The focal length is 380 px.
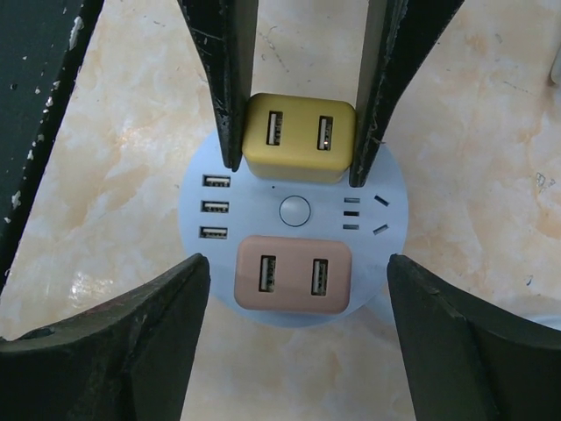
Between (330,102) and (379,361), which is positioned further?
(379,361)

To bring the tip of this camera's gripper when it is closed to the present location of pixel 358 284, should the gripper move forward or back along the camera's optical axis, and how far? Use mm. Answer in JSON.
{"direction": "forward", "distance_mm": 25}

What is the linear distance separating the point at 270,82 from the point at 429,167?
3.98 inches

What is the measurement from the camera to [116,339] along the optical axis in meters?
0.080

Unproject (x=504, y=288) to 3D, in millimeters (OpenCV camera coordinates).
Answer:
(125, 43, 201)

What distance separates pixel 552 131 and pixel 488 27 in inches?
2.81

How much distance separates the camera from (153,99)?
212 millimetres

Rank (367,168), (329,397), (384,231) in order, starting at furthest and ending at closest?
1. (329,397)
2. (384,231)
3. (367,168)

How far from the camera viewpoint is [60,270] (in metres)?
0.206

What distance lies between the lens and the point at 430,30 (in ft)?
0.305

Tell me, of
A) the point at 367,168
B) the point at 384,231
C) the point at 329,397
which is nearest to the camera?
the point at 367,168

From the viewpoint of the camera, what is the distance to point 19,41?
0.701 feet

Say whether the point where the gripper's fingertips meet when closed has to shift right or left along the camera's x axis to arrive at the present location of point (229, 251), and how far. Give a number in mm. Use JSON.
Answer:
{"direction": "left", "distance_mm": 31}

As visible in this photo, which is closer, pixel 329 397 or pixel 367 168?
pixel 367 168

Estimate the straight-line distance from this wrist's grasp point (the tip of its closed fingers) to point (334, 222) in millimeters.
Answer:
36

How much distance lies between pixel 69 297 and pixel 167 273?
0.110 metres

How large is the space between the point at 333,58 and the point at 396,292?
139 millimetres

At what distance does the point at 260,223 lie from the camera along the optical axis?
0.176 m

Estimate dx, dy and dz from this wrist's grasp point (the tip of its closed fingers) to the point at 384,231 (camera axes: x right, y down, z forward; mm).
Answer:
(41, -12, 27)

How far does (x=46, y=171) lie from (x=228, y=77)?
5.83 inches

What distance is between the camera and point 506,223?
0.204 metres

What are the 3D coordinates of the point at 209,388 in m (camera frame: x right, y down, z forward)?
(-0.037, 0.093, 0.201)

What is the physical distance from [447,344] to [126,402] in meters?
0.074

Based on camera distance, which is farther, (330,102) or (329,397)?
(329,397)

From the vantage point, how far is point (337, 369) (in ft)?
0.656

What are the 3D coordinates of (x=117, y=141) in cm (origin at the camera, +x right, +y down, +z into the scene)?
(-8.7, -3.7, 21.1)

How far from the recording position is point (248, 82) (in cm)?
13.5
